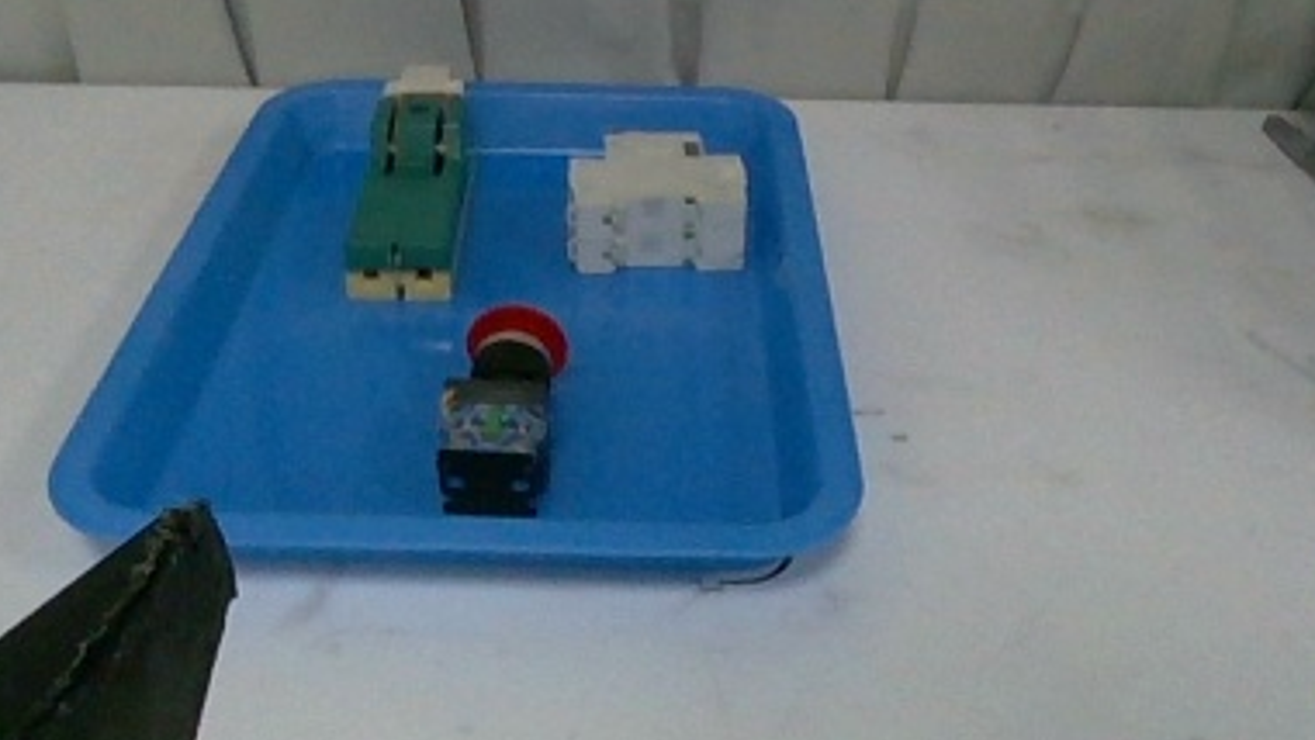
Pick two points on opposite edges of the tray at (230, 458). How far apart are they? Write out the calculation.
Real span ≈ 26.5 cm
Opposite edges: (144, 309), (839, 342)
Apparent span = sqrt((839 - 144)^2 + (342 - 309)^2) = 696 px
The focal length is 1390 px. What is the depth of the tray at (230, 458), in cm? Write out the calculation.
Distance = focal length * real span / apparent span = 1390 * 26.5 / 696 = 52.9 cm
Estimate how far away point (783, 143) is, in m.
0.660
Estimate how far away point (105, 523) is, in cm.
43.6
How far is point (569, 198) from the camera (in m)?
0.610
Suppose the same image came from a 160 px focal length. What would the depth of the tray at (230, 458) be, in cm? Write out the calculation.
Distance = focal length * real span / apparent span = 160 * 26.5 / 696 = 6.1 cm
